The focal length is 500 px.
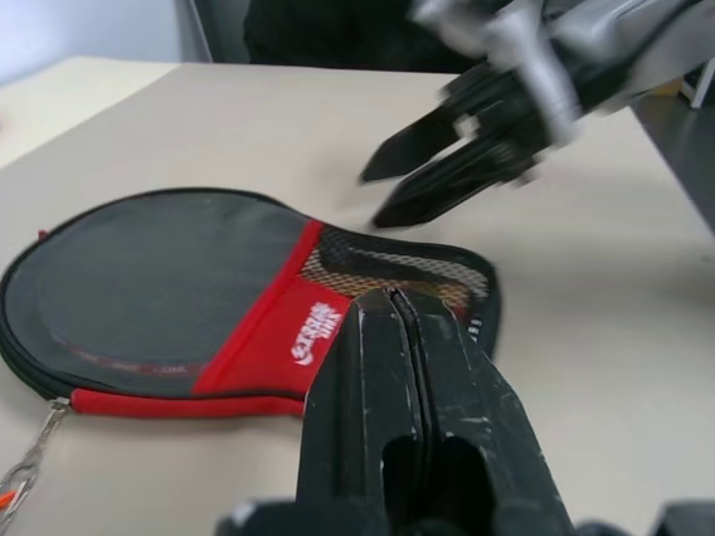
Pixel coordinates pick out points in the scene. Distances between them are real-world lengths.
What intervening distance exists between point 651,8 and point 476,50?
3.21 inches

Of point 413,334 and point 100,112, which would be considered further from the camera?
point 100,112

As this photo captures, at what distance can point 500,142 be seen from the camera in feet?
0.84

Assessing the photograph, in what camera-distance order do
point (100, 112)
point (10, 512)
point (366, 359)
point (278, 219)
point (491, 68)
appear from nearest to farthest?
point (366, 359), point (10, 512), point (491, 68), point (278, 219), point (100, 112)

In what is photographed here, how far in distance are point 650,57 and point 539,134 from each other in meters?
0.06

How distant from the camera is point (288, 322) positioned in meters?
0.26

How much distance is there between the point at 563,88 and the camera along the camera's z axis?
0.24m

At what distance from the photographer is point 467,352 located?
7.2cm

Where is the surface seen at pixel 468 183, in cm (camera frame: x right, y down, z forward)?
(5.8, -4.4, 25.8)

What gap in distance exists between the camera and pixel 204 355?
0.793 ft

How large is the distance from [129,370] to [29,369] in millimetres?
51

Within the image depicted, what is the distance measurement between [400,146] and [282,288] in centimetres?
11.9

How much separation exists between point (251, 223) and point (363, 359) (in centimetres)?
27.7

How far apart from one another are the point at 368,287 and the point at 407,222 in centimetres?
4.5

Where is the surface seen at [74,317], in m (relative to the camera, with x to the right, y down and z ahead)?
(-0.150, 0.027, 0.260)

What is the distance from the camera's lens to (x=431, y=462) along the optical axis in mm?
61

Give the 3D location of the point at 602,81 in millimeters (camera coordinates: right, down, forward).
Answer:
(121, -92, 244)

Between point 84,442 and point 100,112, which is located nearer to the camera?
point 84,442

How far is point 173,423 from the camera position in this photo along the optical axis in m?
0.23

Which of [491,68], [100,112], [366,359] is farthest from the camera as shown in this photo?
[100,112]

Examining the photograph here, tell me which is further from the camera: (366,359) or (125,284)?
(125,284)

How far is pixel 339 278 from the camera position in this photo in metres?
0.29

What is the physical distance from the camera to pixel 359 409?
62mm
